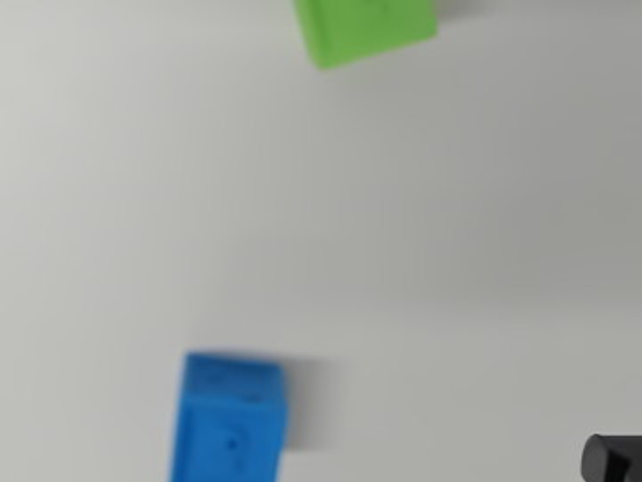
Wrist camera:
Query: How far away from the viewer does the spot at (502, 313) sit?
Result: 49.0 centimetres
Query: How far away from the viewer does the spot at (208, 456) sit?
Result: 44.3 centimetres
Query: How far away from the viewer does the spot at (219, 433) sit?
Result: 43.9 centimetres
Query: How far away from the viewer does the spot at (360, 379) sit?
Result: 49.5 centimetres
Query: How far away from the viewer does the spot at (200, 315) sit?
Result: 47.7 centimetres
